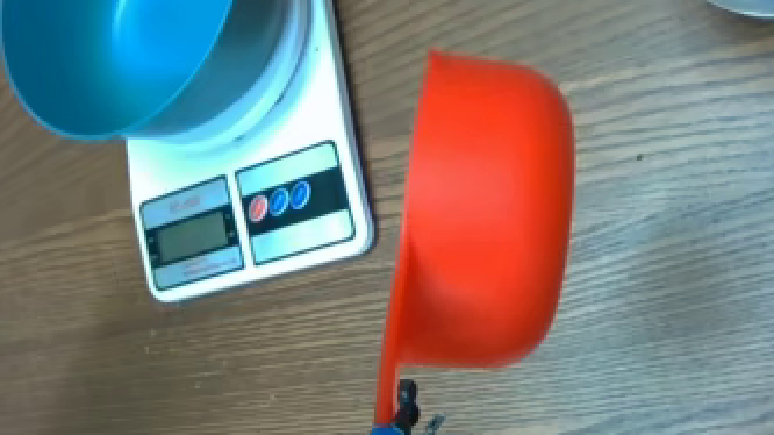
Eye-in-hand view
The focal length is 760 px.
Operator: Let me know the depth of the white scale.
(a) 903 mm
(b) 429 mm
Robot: b
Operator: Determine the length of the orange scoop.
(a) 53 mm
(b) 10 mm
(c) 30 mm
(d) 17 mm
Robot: a
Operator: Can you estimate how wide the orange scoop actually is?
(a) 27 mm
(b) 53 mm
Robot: a
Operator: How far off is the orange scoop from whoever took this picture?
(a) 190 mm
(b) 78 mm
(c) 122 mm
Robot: c
